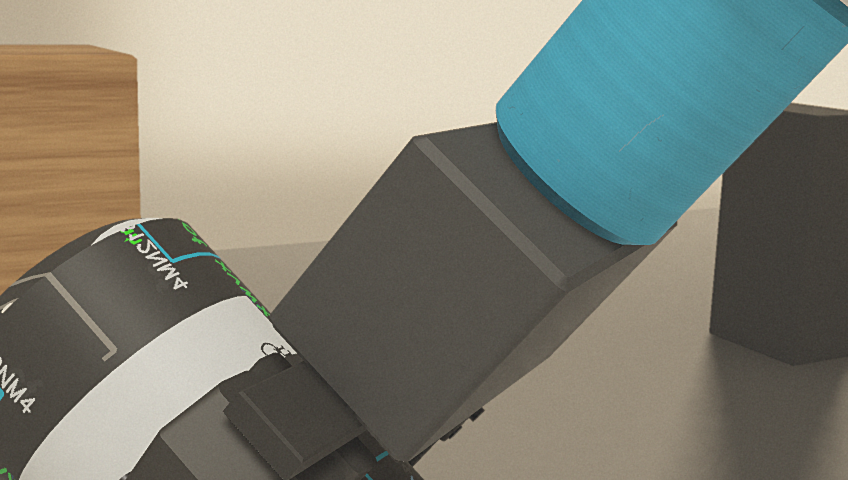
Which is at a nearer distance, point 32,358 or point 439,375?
point 439,375

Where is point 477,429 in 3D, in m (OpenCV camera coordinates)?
(0.124, 0.438, 2.690)

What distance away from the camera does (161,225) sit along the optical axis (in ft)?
0.894

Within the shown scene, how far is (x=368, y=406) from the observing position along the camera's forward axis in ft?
0.677

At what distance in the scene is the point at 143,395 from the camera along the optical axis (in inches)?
9.63

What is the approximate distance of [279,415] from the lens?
0.196 m

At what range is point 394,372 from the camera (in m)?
0.203

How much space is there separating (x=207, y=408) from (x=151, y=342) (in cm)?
5.5

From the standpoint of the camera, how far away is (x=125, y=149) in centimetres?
116.8

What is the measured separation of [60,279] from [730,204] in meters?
3.283

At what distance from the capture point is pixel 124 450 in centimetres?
24.2

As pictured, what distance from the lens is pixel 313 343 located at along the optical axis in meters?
0.209

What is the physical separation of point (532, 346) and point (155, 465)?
0.233 ft

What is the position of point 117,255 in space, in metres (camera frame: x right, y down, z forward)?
(-0.068, 0.003, 0.258)

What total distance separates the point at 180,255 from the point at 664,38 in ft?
0.416

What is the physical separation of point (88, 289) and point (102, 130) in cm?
94.1

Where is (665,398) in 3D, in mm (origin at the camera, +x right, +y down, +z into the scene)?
(609, 400, 2935)

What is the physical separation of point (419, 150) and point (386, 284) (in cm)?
2.4

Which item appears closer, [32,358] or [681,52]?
[681,52]

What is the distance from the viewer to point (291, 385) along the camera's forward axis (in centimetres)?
20.5
